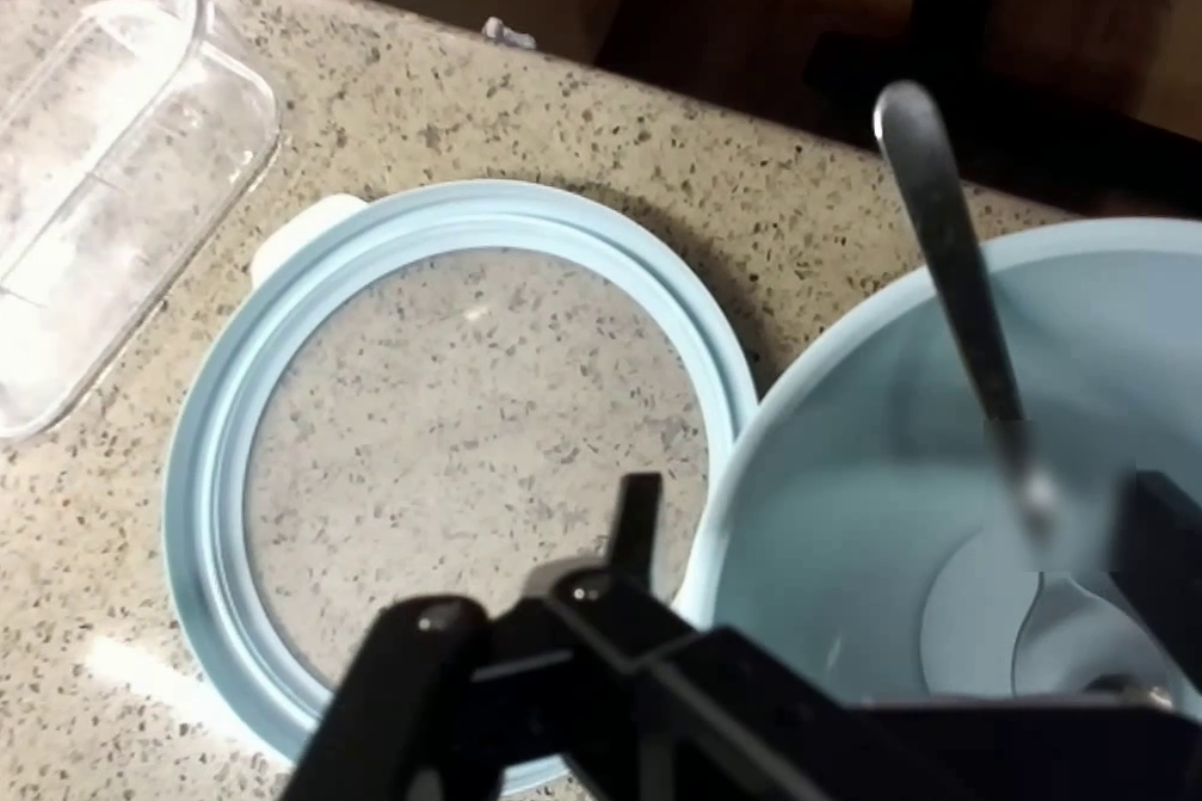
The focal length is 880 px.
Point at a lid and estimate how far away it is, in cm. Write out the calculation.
Location: (474, 361)
Edge pixels: (166, 552), (720, 314)
Apparent size = √((720 - 166)² + (552 - 314)²) = 603 px
Physical size ≈ 18.4 cm
Depth = focal length · physical size / apparent size = 880 · 18.4 / 603 = 26.9 cm
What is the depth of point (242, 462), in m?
0.281
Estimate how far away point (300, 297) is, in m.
0.288
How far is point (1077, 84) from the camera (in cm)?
112.9
